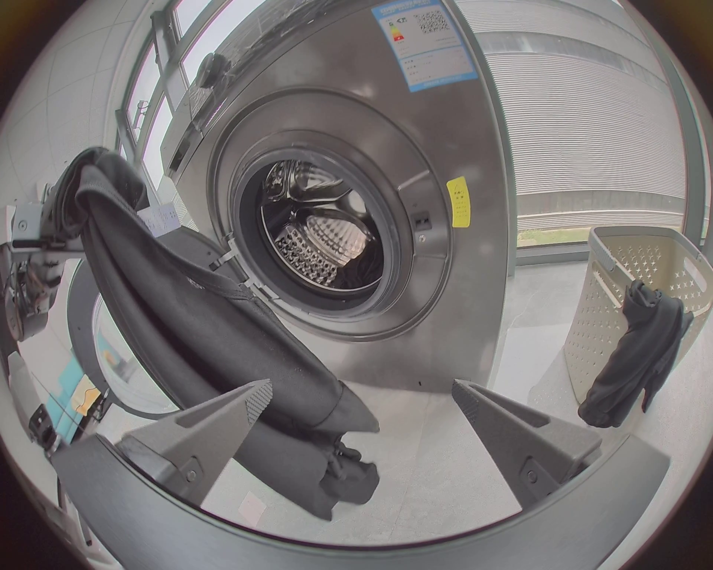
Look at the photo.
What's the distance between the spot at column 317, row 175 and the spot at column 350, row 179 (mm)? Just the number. 380
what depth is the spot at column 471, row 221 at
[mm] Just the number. 189
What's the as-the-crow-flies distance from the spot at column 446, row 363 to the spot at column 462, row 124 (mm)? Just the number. 392
